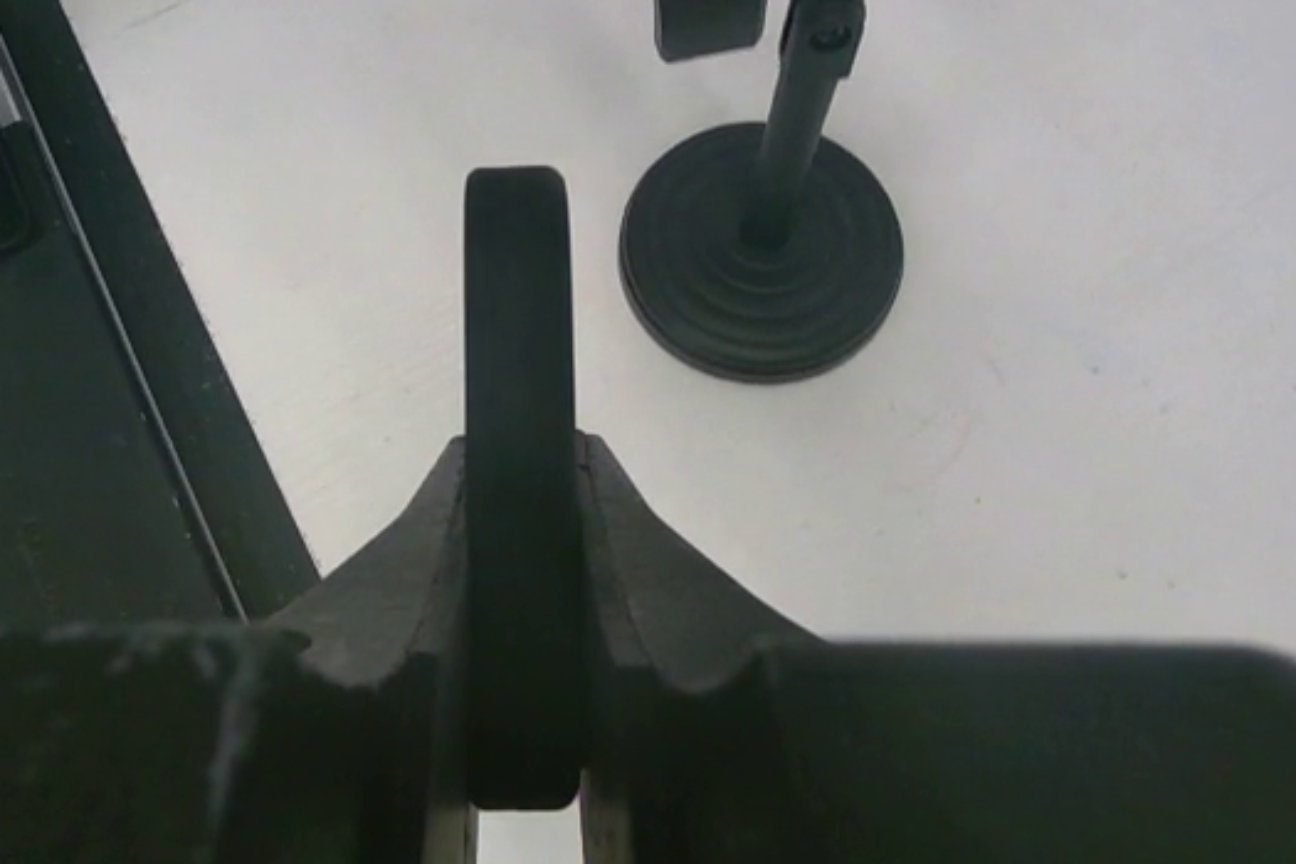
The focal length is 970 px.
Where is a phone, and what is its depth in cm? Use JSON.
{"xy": [514, 307], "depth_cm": 11.6}
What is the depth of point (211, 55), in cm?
45.3
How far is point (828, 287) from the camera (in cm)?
37.6
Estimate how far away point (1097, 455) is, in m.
0.359
